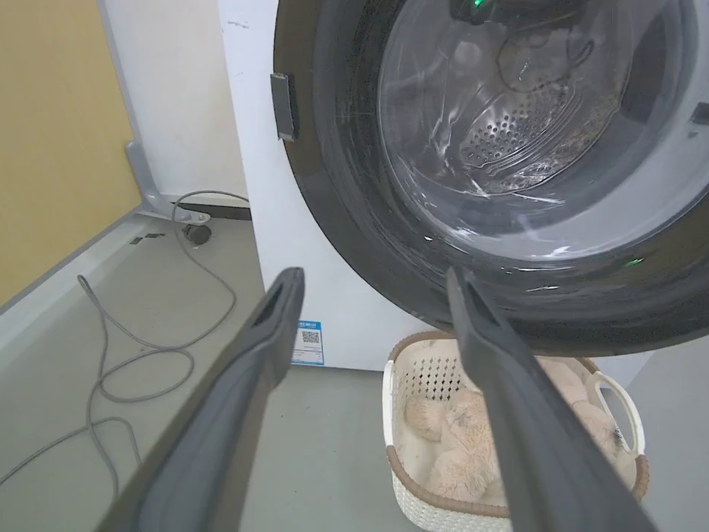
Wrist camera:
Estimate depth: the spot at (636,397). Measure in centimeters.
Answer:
The spot at (636,397) sits about 61.0 cm away.
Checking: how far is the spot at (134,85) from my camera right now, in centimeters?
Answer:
Somewhere near 94.8 cm.
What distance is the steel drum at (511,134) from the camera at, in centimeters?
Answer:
Close to 41.6 cm.
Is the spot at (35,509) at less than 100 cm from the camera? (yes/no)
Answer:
yes
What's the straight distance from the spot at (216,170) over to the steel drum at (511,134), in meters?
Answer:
They're about 0.883 m apart.
